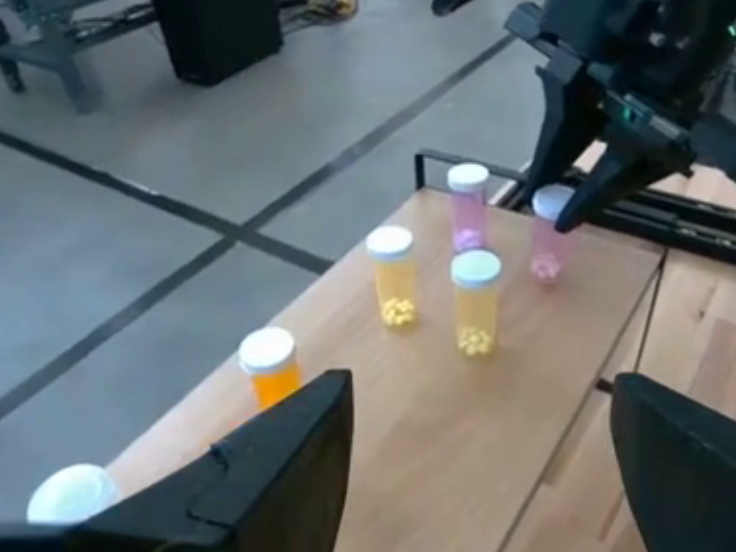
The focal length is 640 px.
Looking at the image, how far left or right of the fingertips is the pink bottle @ (552,245)? Use centimeters. Tell me briefly.
For the pink bottle @ (552,245): 6.5 cm to the right.
In the end effector's frame, where vertically is the white cap @ (77,492) compared with the gripper's line of pointing? Use centimeters. Tell me briefly.
Target offset 10.4 cm down.
Relative to the hand, does the white cap @ (77,492) fall on the left or right? Tell me briefly.
That's left.
Report fingertip-to-yellow bottle @ (474,267) range. Use centimeters. Tell me briefly.
23.4 cm.
By how much should the gripper move forward to bring its tips level with the pink bottle @ (552,245)? Use centimeters. Tell me briefly.
That'd be 30.6 cm.
